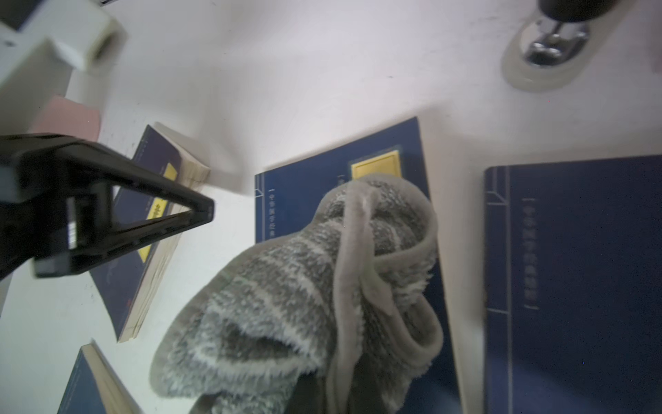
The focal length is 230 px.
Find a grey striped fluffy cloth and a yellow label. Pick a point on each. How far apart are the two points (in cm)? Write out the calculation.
Grey striped fluffy cloth: at (316, 299), depth: about 7.5 cm
Yellow label: at (384, 163), depth: about 15.3 cm
Difference in the image plane: about 6.8 cm
Depth difference = 15.3 - 7.5 = 7.8 cm
Straight-line distance = sqrt(difference in the image plane^2 + depth difference^2) = sqrt(6.8^2 + 7.8^2) = 10.3 cm
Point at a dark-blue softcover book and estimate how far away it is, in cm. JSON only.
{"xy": [293, 187], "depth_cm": 18.0}
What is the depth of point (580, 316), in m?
0.099
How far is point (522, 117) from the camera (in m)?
0.127
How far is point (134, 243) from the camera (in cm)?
15.2
